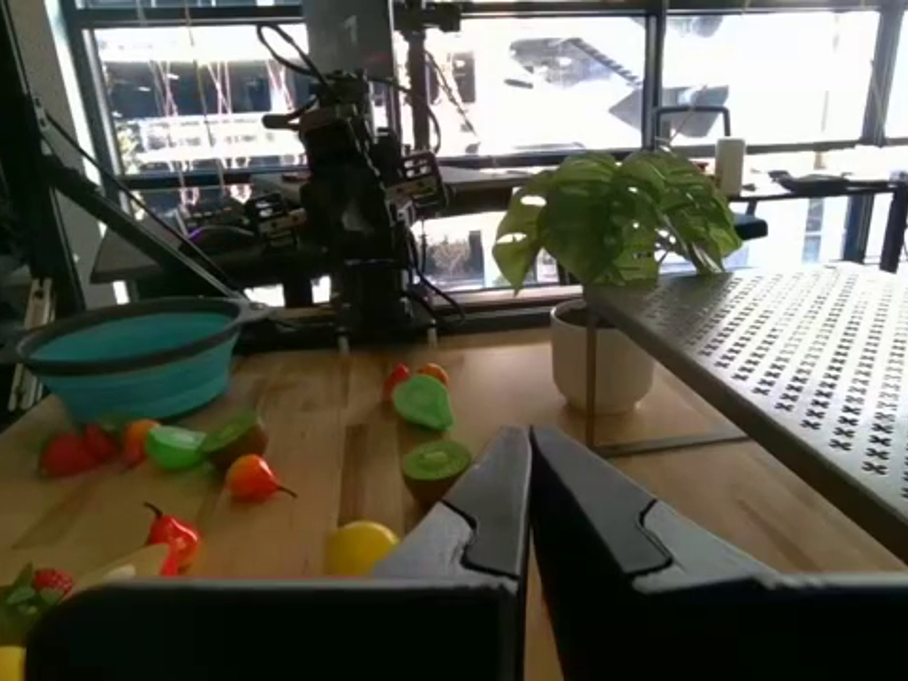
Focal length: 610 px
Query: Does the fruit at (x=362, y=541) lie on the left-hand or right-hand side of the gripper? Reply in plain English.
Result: Should be left.
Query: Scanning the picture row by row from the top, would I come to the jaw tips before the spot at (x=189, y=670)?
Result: Yes.
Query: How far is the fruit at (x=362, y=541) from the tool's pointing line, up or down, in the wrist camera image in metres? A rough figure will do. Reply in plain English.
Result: Should be 0.16 m down.
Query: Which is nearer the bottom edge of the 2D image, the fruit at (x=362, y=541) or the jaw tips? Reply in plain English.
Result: The fruit at (x=362, y=541) is closer to the bottom edge than the jaw tips.
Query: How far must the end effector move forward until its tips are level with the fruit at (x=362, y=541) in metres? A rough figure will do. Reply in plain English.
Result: About 0.18 m along the axis.
